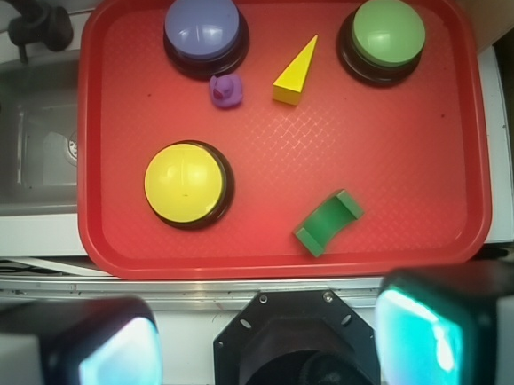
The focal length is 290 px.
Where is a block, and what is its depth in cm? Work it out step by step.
Position in the image: (326, 223)
Opposite edges: (305, 245), (352, 198)
Size in the image = √((352 - 305)² + (245 - 198)²) = 66 px
Physical size ≈ 6.0 cm
Depth = focal length × physical size / size in the image = 290 × 6.0 / 66 = 26.4 cm
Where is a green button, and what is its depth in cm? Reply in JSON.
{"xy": [387, 32], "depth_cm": 26.8}
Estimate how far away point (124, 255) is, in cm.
28.9
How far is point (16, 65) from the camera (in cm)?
29.7
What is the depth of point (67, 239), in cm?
28.9
